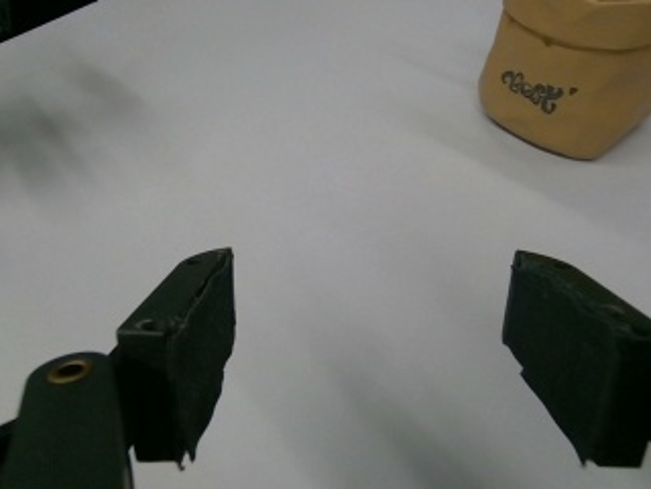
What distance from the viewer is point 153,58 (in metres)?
0.381

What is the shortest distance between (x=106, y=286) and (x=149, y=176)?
3.21 inches

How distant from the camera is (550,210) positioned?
0.202 m

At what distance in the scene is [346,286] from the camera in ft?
0.647

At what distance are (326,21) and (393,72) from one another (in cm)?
10.5

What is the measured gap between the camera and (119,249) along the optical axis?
241mm

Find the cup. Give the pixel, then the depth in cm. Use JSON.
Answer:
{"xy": [582, 70], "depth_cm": 18.5}

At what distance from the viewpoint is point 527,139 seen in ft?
0.747

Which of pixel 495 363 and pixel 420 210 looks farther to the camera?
pixel 420 210

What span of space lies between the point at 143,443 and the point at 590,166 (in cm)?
22.5

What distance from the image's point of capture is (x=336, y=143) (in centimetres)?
26.1

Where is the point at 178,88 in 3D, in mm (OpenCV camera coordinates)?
(-113, -120, 339)

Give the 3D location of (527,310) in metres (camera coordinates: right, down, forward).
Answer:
(0.042, 0.014, 0.092)

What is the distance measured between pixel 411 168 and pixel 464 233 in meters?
0.052

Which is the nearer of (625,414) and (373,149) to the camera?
(625,414)

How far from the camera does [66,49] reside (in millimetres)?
428

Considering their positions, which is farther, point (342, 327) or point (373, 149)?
point (373, 149)

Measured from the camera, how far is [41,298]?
0.229 meters
